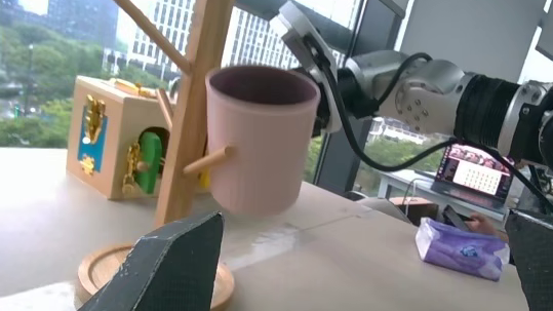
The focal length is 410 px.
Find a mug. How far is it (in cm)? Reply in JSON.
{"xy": [257, 137], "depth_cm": 26.5}
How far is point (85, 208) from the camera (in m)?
0.443
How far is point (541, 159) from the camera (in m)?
0.350
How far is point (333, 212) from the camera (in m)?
0.698
